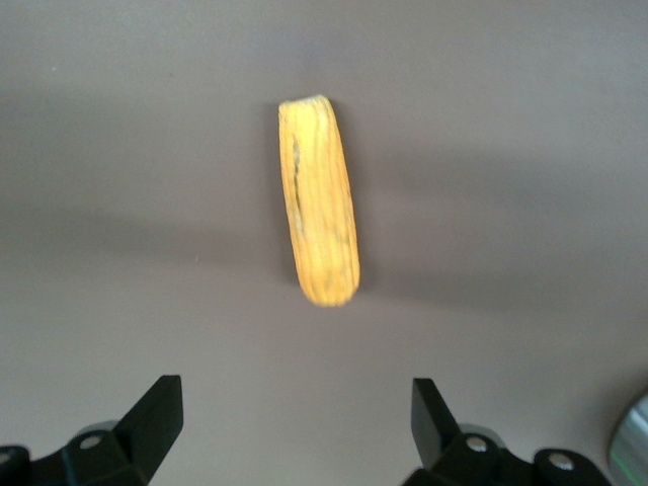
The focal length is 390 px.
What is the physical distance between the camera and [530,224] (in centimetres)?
32.1

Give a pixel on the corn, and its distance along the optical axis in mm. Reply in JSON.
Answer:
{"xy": [319, 200], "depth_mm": 273}

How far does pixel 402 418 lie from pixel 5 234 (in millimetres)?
408

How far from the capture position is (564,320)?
0.357 m

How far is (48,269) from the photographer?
345 mm

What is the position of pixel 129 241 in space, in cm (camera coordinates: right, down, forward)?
(-16.9, -0.3, 33.3)

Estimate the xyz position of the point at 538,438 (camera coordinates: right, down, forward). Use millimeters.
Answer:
(225, 207, 412)

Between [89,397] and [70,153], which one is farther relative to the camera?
[89,397]

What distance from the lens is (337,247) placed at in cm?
28.6

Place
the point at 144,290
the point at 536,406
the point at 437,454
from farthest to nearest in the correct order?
the point at 536,406
the point at 144,290
the point at 437,454

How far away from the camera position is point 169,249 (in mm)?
336

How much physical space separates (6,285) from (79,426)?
174 millimetres

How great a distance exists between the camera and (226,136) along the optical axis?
298 millimetres

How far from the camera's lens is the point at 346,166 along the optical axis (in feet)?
1.005

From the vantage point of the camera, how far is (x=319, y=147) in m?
0.264

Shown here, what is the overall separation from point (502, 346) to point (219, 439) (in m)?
0.309

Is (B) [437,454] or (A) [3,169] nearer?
(B) [437,454]

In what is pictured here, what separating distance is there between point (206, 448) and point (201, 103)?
357mm
